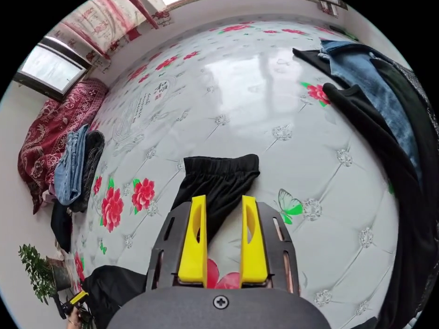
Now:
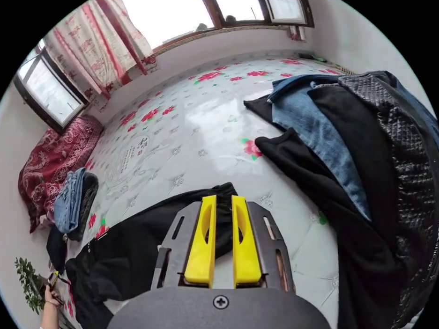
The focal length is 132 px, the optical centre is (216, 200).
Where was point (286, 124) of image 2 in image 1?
[348, 80]
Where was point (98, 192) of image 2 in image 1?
[104, 151]
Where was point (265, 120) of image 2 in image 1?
[322, 72]
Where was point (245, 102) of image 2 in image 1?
[294, 50]
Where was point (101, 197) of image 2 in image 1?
[108, 155]
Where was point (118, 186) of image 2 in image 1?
[130, 137]
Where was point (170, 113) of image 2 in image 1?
[194, 57]
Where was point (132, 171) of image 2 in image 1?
[149, 117]
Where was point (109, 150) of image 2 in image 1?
[116, 105]
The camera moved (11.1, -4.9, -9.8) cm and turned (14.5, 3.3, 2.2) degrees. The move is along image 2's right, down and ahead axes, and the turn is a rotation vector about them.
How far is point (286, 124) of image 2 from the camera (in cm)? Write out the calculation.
Match in image 1: (348, 80)
Lens distortion: too large to triangulate
Depth by eye ≈ 32.9 cm
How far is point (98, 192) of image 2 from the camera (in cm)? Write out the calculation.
Match in image 1: (104, 151)
Lens distortion: too large to triangulate
Depth by eye ≈ 57.6 cm
